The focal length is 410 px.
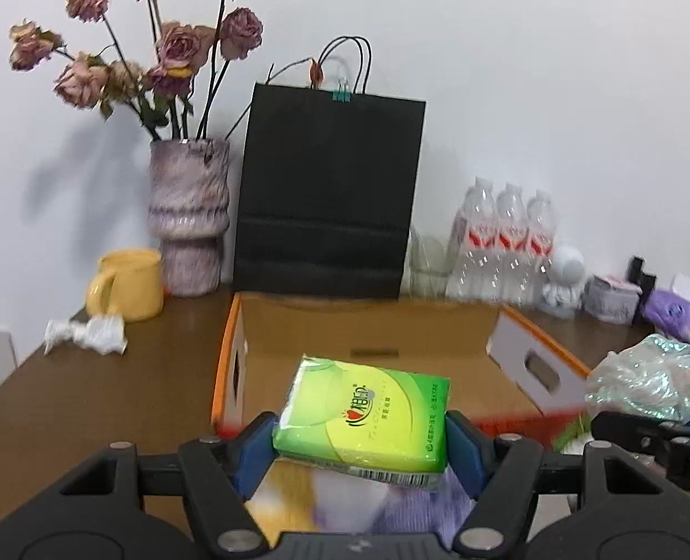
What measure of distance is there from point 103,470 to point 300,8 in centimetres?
72.7

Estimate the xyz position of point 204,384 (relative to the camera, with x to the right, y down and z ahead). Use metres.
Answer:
(-0.144, 0.104, 0.394)

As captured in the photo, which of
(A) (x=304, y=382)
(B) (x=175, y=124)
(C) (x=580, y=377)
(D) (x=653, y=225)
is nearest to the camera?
(A) (x=304, y=382)

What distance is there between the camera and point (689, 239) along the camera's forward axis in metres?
0.776

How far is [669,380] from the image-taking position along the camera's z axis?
158mm

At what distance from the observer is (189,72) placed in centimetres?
44.5

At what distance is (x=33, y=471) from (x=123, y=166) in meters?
0.572

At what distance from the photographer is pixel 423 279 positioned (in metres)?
0.702

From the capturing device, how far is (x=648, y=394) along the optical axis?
0.160m

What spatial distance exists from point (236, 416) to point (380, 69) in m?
0.594

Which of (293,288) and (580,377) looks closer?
(580,377)

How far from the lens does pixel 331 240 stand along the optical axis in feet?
1.993

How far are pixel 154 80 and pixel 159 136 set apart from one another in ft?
0.465

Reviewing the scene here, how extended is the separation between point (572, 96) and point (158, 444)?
863 millimetres

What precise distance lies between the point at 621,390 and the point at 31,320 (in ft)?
3.257

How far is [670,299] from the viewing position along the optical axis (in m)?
0.608

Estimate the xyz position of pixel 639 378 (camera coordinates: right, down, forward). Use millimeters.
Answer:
(150, 47, 168)

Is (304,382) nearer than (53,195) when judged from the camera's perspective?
Yes

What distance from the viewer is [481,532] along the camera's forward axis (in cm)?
5.7

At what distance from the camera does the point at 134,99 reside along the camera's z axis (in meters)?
0.508

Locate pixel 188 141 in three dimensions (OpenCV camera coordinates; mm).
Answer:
(-223, -200, 538)

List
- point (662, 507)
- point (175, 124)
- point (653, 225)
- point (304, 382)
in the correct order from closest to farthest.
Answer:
point (662, 507) < point (304, 382) < point (175, 124) < point (653, 225)

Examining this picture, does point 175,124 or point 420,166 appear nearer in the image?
point 175,124
